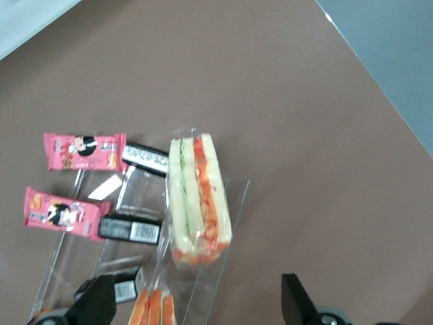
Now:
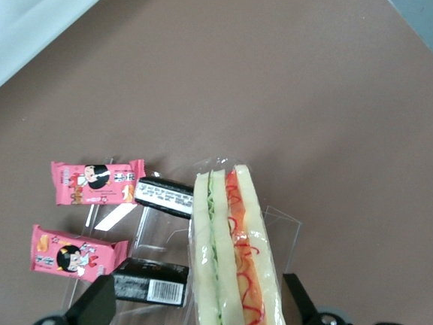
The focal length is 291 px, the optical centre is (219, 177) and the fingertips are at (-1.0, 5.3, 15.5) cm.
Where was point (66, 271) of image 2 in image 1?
[56, 225]
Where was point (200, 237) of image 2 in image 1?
[174, 179]
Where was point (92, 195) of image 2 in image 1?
[81, 161]
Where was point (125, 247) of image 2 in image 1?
[108, 207]
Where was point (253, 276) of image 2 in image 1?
[211, 202]
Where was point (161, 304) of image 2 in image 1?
[140, 243]
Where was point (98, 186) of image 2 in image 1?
[86, 154]
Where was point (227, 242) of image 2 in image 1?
[193, 182]
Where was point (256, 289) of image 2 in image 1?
[212, 209]
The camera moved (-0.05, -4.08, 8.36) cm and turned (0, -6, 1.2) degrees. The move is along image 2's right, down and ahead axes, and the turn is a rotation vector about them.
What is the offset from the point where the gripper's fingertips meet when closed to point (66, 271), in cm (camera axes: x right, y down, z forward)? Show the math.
Same point in image 1: (56, 225)
Lens distortion: small
Corrected for the turn = (56, 225) rotated by (0, 6, -1.2) degrees = (95, 226)
Shift in y = 226 - 271 = -45 px
Pixels from centre = 226 - 177 = 49 px
Depth = (focal length × move down - pixels from centre × move ahead) / shift = (291 × (-4.08) - 49 × 8.36) / (-45) = (-1187.28 - 409.64) / (-45) = -1596.92 / (-45) = 35.5 cm
Right of the camera ≈ -18.8 cm
Down from the camera ≈ 11.6 cm
Offset = (right, down, depth) - fingertips = (-18.8, 11.6, 35.5) - (-1.0, 5.3, 15.5) = (-17.8, 6.3, 20.0) cm
Would the fingertips close on that exact spot? no
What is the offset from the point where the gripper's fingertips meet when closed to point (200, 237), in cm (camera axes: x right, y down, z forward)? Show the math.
Same point in image 1: (174, 179)
Lens distortion: small
Corrected for the turn = (174, 179) rotated by (0, 6, -1.2) degrees = (205, 180)
Shift in y = 180 - 237 = -57 px
Pixels from centre = 180 - 177 = 3 px
Depth = (focal length × move down - pixels from centre × move ahead) / shift = (291 × (-4.08) - 3 × 8.36) / (-57) = (-1187.28 - 25.08) / (-57) = -1212.36 / (-57) = 21.3 cm
Right of the camera = (x - centre x) × depth / focal length = (200 - 219) × 21.3 / 291 = -1.4 cm
Down from the camera = (y - centre y) × depth / focal length = (237 - 177) × 21.3 / 291 = 4.4 cm
Offset = (right, down, depth) - fingertips = (-1.4, 4.4, 21.3) - (-1.0, 5.3, 15.5) = (-0.4, -0.9, 5.8) cm
Would the fingertips close on that exact spot? no
